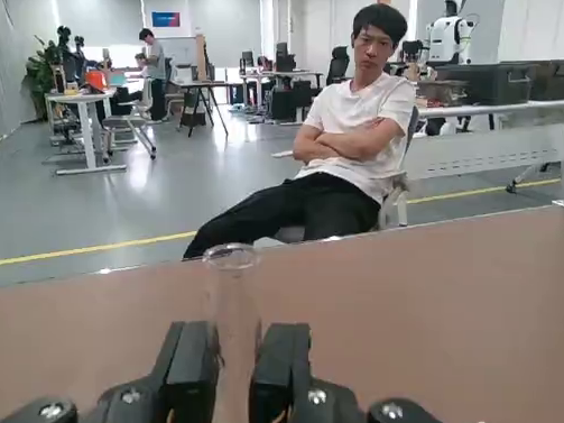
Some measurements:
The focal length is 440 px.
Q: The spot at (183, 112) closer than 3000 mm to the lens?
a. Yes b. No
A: b
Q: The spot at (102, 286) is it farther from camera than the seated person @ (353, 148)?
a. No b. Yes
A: a
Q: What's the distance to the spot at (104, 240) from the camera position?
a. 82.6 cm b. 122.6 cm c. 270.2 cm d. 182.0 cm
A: c
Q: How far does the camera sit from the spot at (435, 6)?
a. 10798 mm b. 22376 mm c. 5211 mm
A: c
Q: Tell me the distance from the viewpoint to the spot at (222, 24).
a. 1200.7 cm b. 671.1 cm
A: b
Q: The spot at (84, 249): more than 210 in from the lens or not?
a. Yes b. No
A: b
